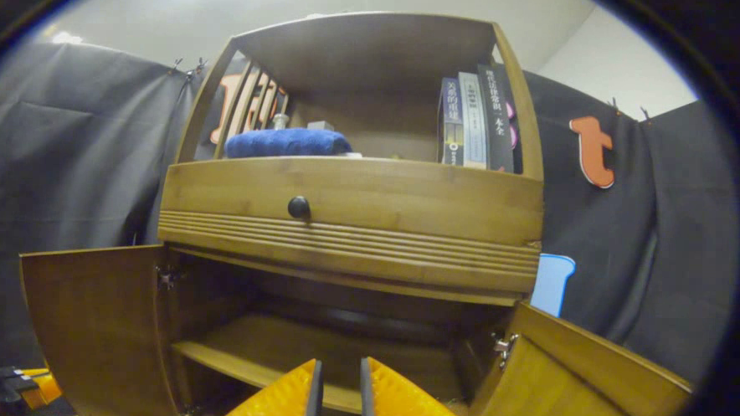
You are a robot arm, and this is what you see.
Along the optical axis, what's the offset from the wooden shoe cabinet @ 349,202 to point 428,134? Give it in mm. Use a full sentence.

Point 428,134 is more remote from the camera than the wooden shoe cabinet @ 349,202 by 361mm.

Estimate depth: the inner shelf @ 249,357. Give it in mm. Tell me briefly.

The inner shelf @ 249,357 sits 356mm from the camera.

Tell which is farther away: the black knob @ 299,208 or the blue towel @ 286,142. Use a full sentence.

For the black knob @ 299,208 versus the blue towel @ 286,142, the deeper object is the blue towel.

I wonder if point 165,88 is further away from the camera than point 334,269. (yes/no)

yes

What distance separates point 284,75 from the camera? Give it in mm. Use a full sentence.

From where the picture was taken, point 284,75 is about 642mm away.

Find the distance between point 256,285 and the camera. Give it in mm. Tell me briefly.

Measured from the camera, point 256,285 is 621mm away.

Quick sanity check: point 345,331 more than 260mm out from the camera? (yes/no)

yes

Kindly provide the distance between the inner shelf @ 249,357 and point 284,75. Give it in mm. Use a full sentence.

The segment joining the inner shelf @ 249,357 and point 284,75 has a length of 776mm.

